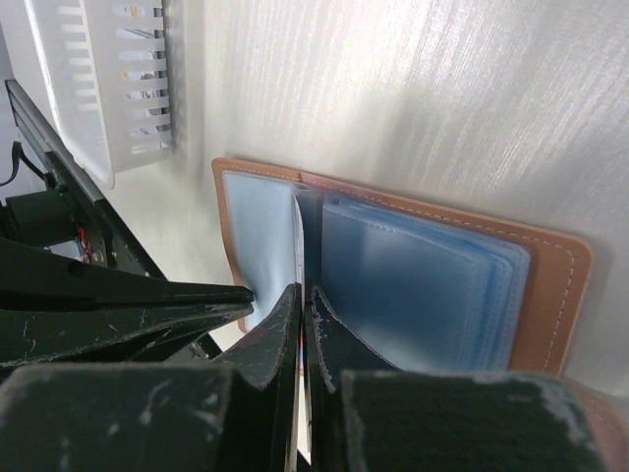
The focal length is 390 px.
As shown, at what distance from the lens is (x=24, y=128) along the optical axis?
578 millimetres

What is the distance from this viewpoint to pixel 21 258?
0.15m

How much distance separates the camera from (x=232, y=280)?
0.750 ft

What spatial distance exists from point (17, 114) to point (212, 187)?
0.57m

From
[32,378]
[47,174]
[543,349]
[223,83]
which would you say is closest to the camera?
[32,378]

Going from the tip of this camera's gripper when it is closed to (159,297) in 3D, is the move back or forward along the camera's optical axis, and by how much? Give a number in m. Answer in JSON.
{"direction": "forward", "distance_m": 0.027}

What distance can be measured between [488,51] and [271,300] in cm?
14.2

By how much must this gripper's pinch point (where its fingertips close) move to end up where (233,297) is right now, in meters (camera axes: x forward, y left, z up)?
(0.045, 0.037, -0.009)

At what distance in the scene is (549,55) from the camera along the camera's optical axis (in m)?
0.08

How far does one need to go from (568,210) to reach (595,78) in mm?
29

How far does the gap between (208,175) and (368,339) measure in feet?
0.41

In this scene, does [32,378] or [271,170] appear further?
[271,170]

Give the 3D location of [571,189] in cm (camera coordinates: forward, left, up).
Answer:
(8.8, -5.9, 1.2)

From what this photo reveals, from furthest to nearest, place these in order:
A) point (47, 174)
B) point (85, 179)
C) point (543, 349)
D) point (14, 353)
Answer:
point (47, 174) → point (85, 179) → point (14, 353) → point (543, 349)

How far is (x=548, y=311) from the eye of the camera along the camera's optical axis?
99mm

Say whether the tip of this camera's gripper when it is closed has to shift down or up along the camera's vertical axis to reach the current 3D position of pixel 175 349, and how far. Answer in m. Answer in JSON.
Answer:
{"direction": "down", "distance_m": 0.039}

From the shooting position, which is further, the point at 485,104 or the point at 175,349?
the point at 175,349

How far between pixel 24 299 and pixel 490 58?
0.573ft

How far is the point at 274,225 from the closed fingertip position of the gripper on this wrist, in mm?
38

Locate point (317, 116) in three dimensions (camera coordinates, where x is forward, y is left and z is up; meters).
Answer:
(0.139, -0.001, 0.044)

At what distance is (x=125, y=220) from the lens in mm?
350

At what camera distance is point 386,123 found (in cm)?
11.9

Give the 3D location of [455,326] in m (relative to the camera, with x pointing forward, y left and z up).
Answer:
(0.122, -0.045, -0.028)

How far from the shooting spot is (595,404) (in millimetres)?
97

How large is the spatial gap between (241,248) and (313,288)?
7.6 centimetres

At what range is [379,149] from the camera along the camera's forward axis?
0.12 metres

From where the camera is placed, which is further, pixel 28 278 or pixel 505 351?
pixel 28 278
